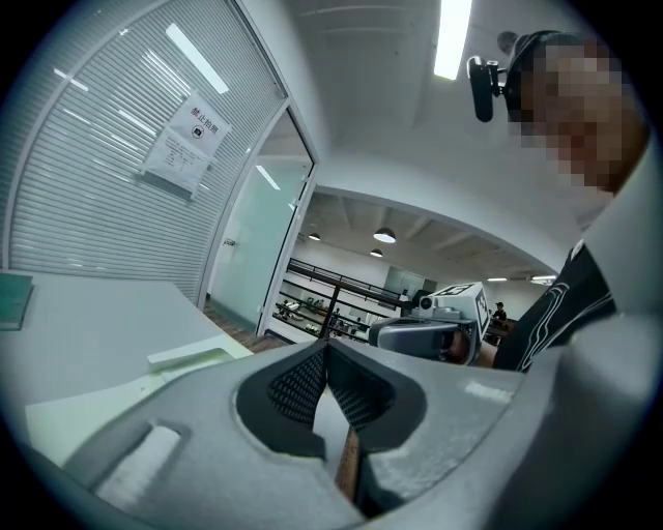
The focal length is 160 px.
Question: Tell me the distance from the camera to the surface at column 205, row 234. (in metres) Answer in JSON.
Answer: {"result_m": 0.85}

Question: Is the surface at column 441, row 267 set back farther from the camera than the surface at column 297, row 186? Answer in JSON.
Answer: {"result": true}

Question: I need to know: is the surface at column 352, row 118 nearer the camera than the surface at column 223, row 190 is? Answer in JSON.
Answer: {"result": false}

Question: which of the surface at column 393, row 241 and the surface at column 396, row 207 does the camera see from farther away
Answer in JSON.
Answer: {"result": "surface at column 393, row 241"}

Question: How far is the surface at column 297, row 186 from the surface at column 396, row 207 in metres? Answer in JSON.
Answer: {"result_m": 1.34}

